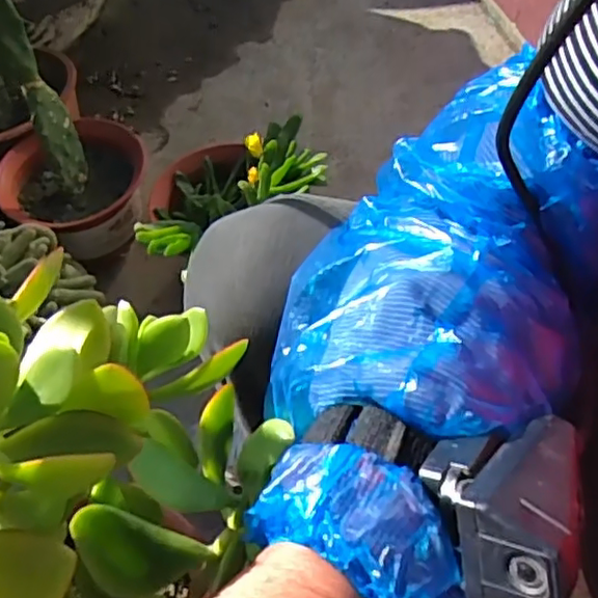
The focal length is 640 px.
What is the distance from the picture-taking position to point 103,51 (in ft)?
3.694

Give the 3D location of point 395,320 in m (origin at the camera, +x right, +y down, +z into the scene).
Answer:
(0.038, 0.008, 0.260)

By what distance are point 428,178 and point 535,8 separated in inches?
35.96

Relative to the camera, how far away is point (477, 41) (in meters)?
1.158

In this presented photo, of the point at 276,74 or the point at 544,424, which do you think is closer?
the point at 544,424

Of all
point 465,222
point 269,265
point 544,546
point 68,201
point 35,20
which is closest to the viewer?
point 544,546

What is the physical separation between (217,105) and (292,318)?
2.777 ft

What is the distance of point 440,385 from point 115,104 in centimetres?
97.2

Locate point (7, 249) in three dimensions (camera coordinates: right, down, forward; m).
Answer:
(-0.305, -0.051, 0.652)

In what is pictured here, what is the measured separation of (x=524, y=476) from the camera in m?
0.215

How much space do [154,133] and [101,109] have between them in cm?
11.0

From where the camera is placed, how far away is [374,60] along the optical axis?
1144 mm

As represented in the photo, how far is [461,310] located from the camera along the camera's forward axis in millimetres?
257

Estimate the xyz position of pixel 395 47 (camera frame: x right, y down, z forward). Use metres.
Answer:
(0.181, -0.471, 1.154)

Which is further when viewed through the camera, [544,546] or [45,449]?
[45,449]

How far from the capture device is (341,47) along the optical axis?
1.143m

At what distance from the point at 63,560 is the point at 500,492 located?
0.462ft

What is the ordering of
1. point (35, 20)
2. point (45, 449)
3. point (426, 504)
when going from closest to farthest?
point (426, 504) → point (45, 449) → point (35, 20)

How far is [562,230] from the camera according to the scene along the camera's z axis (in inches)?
10.21

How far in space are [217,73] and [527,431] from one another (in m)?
0.995

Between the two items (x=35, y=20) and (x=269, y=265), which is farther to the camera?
(x=35, y=20)

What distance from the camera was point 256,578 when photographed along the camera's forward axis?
0.678ft

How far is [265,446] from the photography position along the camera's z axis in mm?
271
